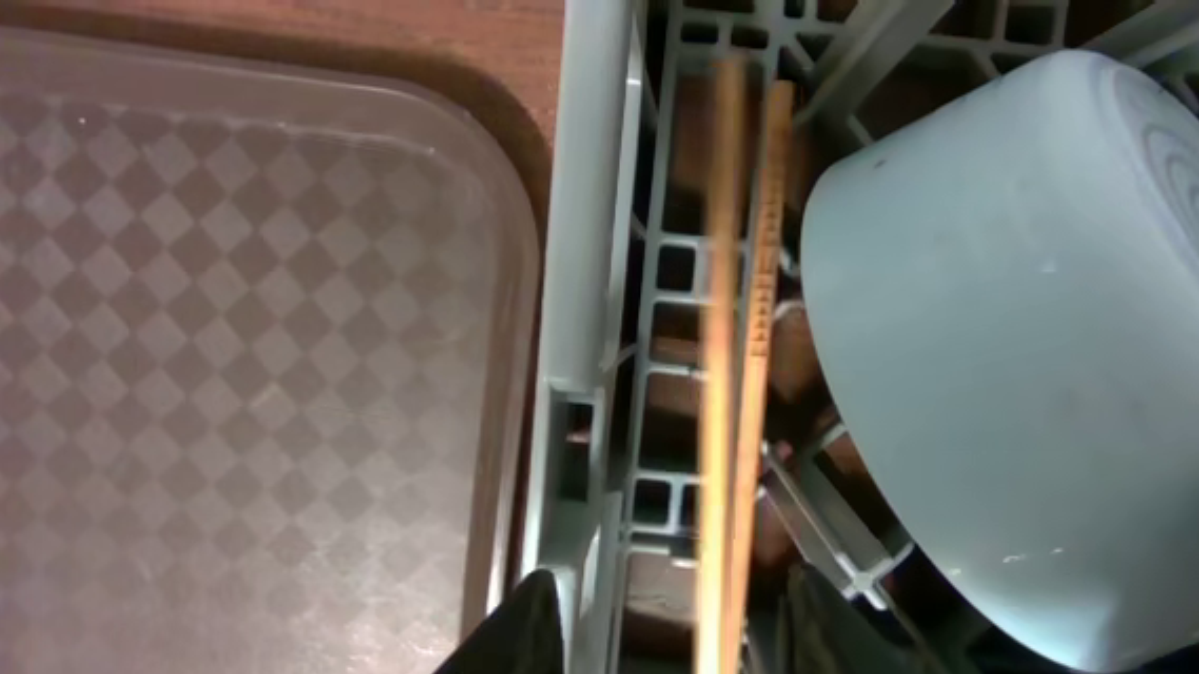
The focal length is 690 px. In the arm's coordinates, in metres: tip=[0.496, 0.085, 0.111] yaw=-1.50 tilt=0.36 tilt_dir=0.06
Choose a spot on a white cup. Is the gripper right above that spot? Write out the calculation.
White cup: at (1071, 298)
Where the gripper would land: (658, 473)
Offset right in the image ≈ 0.057 m
Offset up in the image ≈ 0.046 m
Image right, in the arm's axes = (cos(yaw), sin(yaw)) = (cos(-1.50), sin(-1.50)) = (0.071, -0.997)
Image up, in the arm's axes = (-sin(yaw), cos(yaw)) = (0.997, 0.071)
Move = offset right * image right + offset up * image up = 0.057 * (0.071, -0.997) + 0.046 * (0.997, 0.071) = (0.050, -0.054) m
New position = tip + move = (0.496, 0.085) + (0.050, -0.054) = (0.546, 0.031) m
Length of the move = sqrt(0.050^2 + (-0.054)^2) = 0.074 m
Lined up (within 0.02 m)? 0.074 >= 0.02, so no
